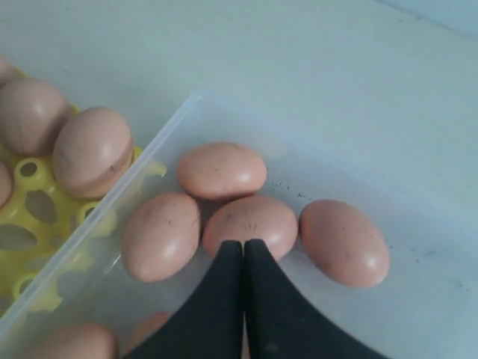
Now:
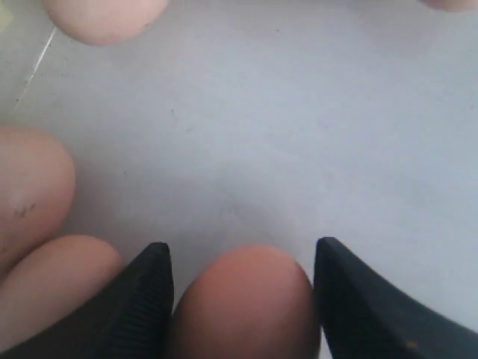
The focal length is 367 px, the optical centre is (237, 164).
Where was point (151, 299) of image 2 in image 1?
on the gripper
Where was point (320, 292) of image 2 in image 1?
on the gripper
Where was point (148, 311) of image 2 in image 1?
on the gripper
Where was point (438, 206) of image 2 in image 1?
out of view
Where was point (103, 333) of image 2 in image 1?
on the gripper
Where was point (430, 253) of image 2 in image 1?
out of view
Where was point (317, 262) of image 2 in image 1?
on the gripper
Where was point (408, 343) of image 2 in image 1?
on the gripper
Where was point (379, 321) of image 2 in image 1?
on the gripper
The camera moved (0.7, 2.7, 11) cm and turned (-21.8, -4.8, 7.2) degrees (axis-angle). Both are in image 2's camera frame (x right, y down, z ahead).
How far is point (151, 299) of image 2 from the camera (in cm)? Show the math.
In image 1: it moves with the camera, so can't triangulate
Estimated depth ≈ 9.6 cm
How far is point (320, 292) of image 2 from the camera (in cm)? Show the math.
In image 1: it moves with the camera, so can't triangulate
Estimated depth ≈ 11.3 cm
